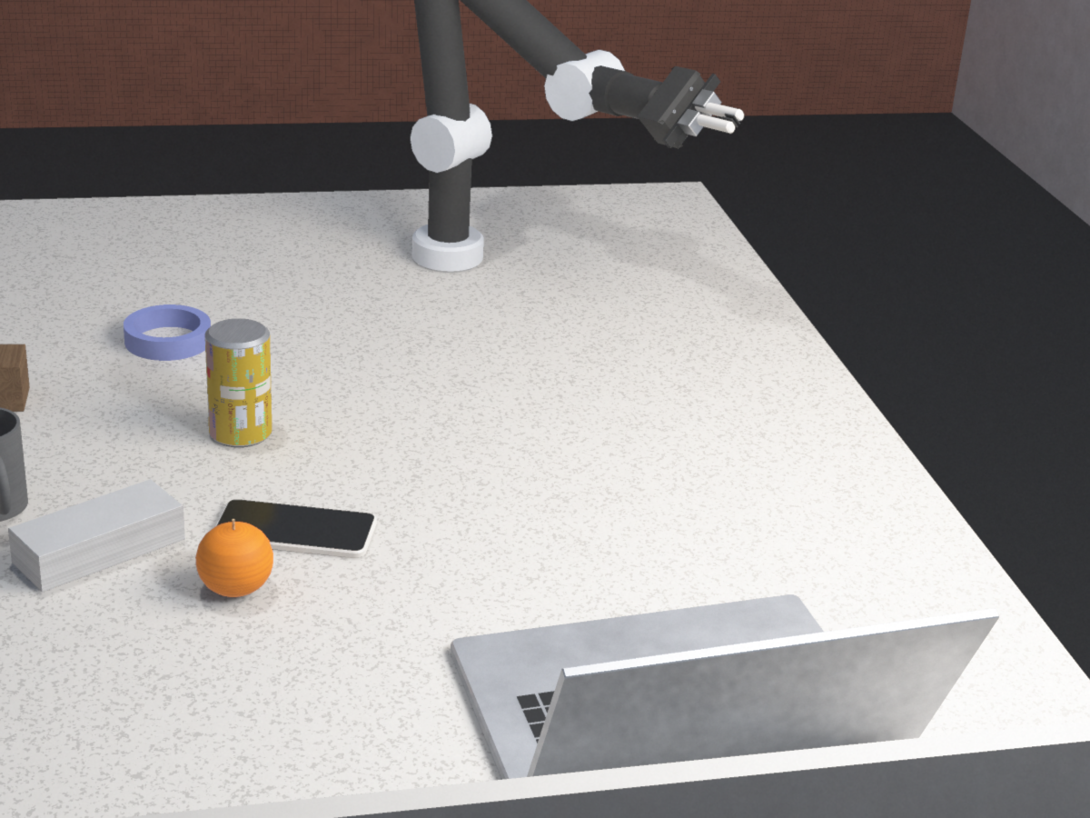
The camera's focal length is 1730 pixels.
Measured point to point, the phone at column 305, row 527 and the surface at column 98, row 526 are 20 cm apart.
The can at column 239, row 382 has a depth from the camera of 177 cm.
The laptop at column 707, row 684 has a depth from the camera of 124 cm.
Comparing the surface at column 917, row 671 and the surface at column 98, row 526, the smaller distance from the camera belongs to the surface at column 917, row 671.
